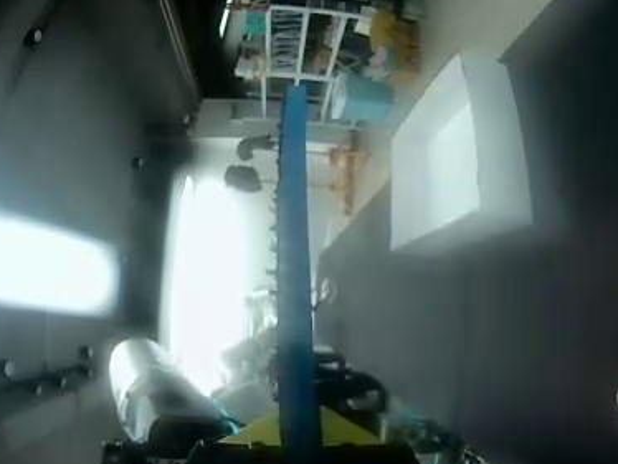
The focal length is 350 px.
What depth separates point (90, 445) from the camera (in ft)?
8.69

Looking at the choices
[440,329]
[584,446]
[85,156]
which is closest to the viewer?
[584,446]

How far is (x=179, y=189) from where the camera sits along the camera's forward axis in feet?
15.01

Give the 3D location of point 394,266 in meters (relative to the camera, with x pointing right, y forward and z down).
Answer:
(0.259, 1.041, 0.102)

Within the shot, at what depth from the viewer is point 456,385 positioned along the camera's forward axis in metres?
0.59

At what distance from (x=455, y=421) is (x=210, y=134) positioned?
4.98 meters

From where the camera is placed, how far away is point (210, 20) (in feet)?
15.56

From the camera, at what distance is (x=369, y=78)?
139.38 inches

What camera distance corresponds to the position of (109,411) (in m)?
3.19

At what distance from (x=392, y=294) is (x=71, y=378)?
318.9 centimetres

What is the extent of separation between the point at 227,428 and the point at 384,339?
86.0 centimetres

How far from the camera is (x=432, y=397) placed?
0.67 meters

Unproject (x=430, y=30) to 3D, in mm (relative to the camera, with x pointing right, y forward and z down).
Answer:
(1053, 2596, -1827)

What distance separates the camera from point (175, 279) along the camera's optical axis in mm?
4380

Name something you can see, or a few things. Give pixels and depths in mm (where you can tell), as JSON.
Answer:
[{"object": "insole", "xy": [294, 278]}, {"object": "white box", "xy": [461, 154], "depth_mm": 483}]

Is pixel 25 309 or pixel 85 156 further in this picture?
pixel 85 156

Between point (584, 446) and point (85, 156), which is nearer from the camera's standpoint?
point (584, 446)

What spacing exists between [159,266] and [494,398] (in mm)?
4497
